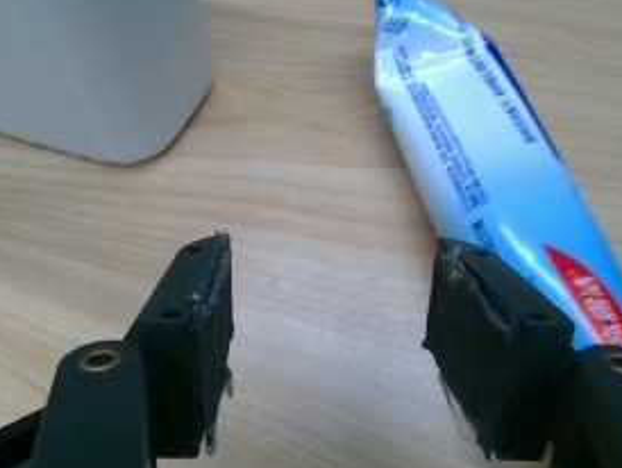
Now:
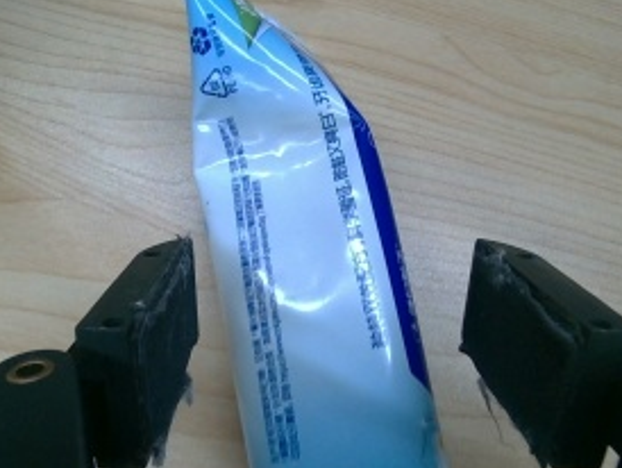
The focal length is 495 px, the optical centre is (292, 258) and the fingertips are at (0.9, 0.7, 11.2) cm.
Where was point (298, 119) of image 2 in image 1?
[449, 43]
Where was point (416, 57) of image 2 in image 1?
[507, 41]
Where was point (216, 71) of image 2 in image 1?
[395, 16]
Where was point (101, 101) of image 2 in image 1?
[292, 69]
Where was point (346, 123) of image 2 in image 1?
[481, 43]
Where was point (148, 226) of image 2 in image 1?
[334, 134]
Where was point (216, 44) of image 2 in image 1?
out of view
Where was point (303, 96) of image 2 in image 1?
[452, 28]
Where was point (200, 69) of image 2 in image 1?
[383, 16]
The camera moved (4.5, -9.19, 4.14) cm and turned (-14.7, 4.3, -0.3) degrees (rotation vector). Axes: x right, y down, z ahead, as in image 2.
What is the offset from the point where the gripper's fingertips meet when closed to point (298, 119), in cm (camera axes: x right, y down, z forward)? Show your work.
Match in image 1: (449, 43)
Lens distortion: small
Corrected for the turn = (449, 43) rotated by (14.7, -4.3, 0.3) degrees = (432, -123)
Parallax in y = -123 - 119 = -242 px
Pixels from centre = -123 - 258 = -381 px
Depth = (focal length * move down - pixels from centre * move ahead) / parallax = (495 * (-9.19) - (-381) * 4.14) / (-242) = (-4549.05 - (-1577.34)) / (-242) = -2971.71 / (-242) = 12.3 cm
Right of the camera = (x - centre x) * depth / focal length = (298 - 292) * 12.3 / 495 = 0.1 cm
Down from the camera = (y - centre y) * depth / focal length = (119 - 258) * 12.3 / 495 = -3.5 cm
From the fingertips = (right, down, depth) - fingertips = (0.1, -3.5, 12.3) - (0.9, 0.7, 11.2) = (-0.8, -4.2, 1.1) cm
Between the fingers? no
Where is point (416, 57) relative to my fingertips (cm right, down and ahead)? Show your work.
Match in image 1: (507, 41)
Lens distortion: small
Corrected for the turn = (507, 41) rotated by (14.7, -4.3, 0.3) degrees = (497, -122)
Parallax in y = -122 - 57 = -179 px
Pixels from centre = -122 - 258 = -380 px
Depth = (focal length * move down - pixels from centre * move ahead) / parallax = (495 * (-9.19) - (-380) * 4.14) / (-179) = (-4549.05 - (-1573.2)) / (-179) = -2975.85 / (-179) = 16.6 cm
Right of the camera = (x - centre x) * depth / focal length = (416 - 292) * 16.6 / 495 = 4.2 cm
Down from the camera = (y - centre y) * depth / focal length = (57 - 258) * 16.6 / 495 = -6.7 cm
From the fingertips = (right, down, depth) - fingertips = (4.2, -6.7, 16.6) - (0.9, 0.7, 11.2) = (3.3, -7.4, 5.4) cm
Between the fingers? no
